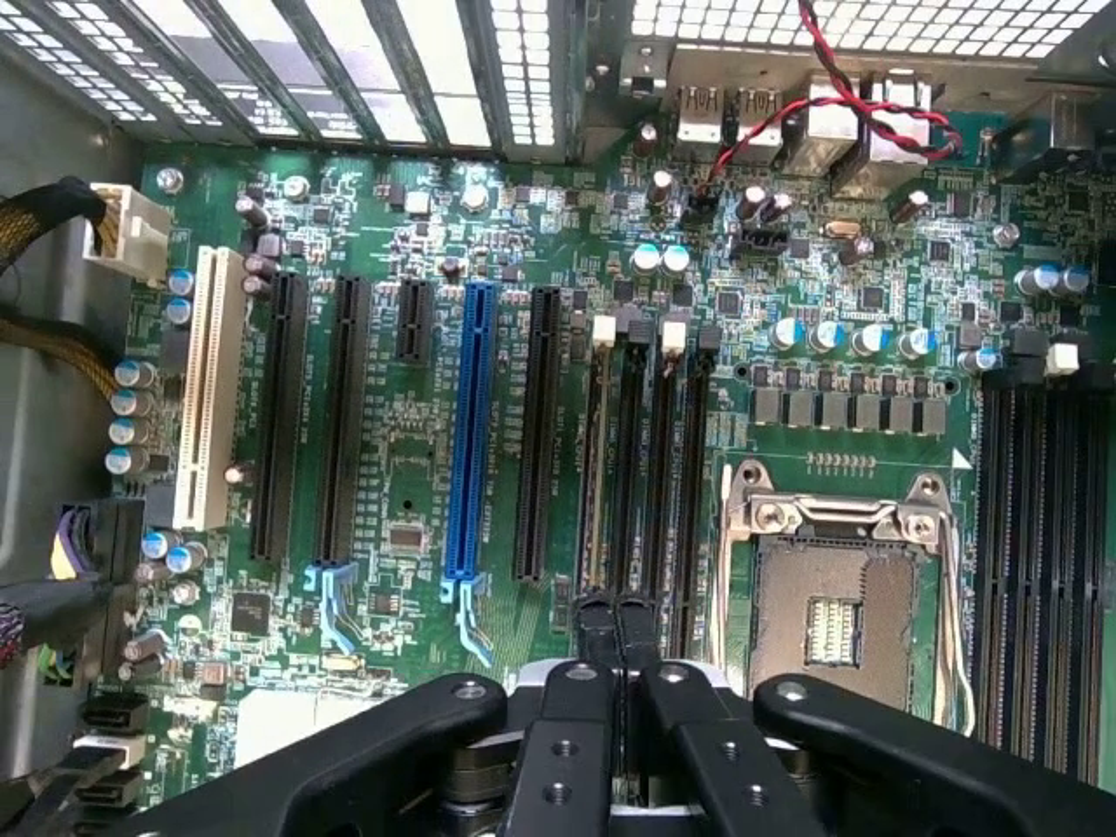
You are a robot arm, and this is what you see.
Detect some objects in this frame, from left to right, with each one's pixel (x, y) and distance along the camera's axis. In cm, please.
- white plastic power connector: [133, 747], 20.8 cm
- white plastic power connector: [140, 251], 20.6 cm
- white expansion slot: [217, 326], 20.5 cm
- black expansion slot: [278, 419], 21.1 cm
- black expansion slot: [353, 295], 21.0 cm
- black expansion slot: [415, 297], 21.3 cm
- blue expansion slot: [461, 578], 20.5 cm
- black expansion slot: [544, 340], 21.1 cm
- black expansion slot: [588, 574], 21.3 cm
- white plastic power connector: [604, 326], 20.0 cm
- black expansion slot: [632, 384], 21.4 cm
- black expansion slot: [660, 457], 21.3 cm
- white plastic power connector: [673, 333], 19.9 cm
- black expansion slot: [708, 346], 19.8 cm
- green computer motherboard: [843, 325], 21.8 cm
- black expansion slot: [1041, 503], 21.3 cm
- white plastic power connector: [1062, 360], 19.7 cm
- black memory slot: [1088, 518], 21.1 cm

